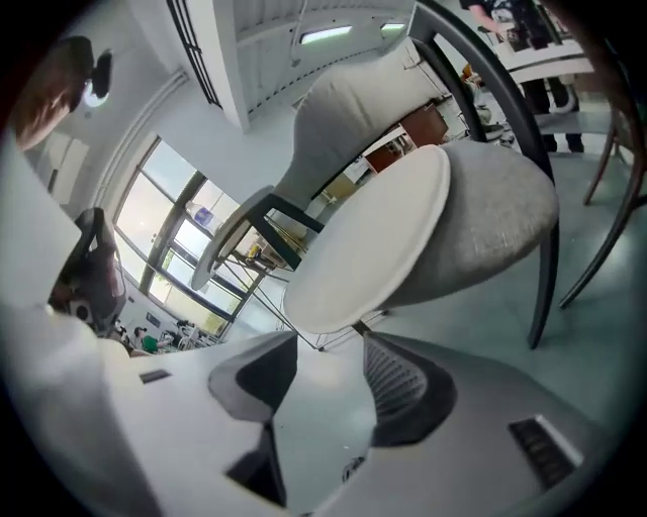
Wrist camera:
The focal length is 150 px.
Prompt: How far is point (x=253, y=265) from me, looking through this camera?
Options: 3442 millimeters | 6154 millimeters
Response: 3442 millimeters

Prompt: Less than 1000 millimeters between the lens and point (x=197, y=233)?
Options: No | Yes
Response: No

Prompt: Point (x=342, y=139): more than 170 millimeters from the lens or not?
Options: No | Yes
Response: Yes

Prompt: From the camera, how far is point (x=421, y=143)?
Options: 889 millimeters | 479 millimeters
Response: 889 millimeters

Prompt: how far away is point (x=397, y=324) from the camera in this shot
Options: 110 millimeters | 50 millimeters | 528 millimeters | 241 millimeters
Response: 528 millimeters

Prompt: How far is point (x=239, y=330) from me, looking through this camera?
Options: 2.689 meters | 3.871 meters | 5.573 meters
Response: 2.689 meters

